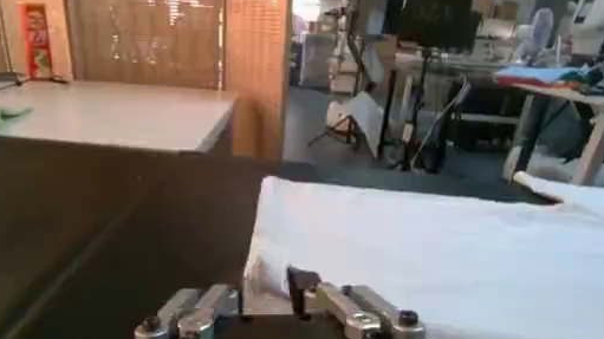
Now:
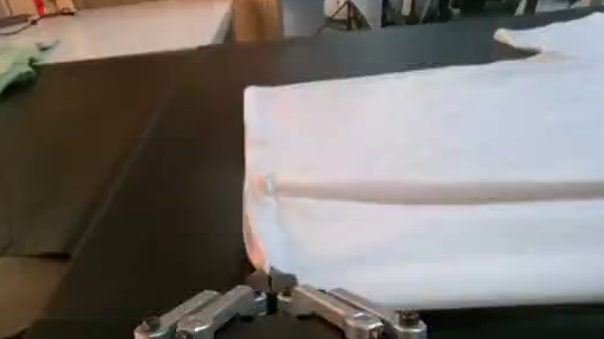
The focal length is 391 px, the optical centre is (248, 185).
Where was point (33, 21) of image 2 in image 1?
[18, 82]
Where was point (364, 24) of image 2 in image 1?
[363, 140]
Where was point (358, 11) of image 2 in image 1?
[358, 127]
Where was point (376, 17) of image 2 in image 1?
[375, 135]
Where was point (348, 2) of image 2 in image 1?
[349, 117]
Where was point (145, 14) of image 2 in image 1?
[139, 99]
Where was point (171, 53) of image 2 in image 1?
[147, 153]
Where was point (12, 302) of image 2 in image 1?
out of view
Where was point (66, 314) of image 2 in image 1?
out of view
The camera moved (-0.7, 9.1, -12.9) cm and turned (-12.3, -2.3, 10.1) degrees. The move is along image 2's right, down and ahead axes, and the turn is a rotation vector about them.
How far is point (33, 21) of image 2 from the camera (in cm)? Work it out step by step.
In image 1: (18, 82)
Lens distortion: small
Without the rotation = (18, 82) rotated by (12.3, 2.3, -10.1) degrees = (1, 34)
Parallax in x = 1 − 33 = -32 px
Pixels from centre = 1 − 248 = -247 px
Depth = (focal length × move right − pixels from centre × move ahead) / parallax = (391 × (-0.7) − (-247) × (-12.9)) / (-32) = (-273.7 − 3186.3) / (-32) = -3460 / (-32) = 108.1 cm
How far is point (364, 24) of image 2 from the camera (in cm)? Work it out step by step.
In image 1: (363, 140)
Lens distortion: small
Without the rotation = (363, 140) rotated by (12.3, 2.3, -10.1) degrees = (369, 28)
Parallax in x = 369 − 364 = 5 px, too small to triangulate
Estimated depth ≈ 326.8 cm
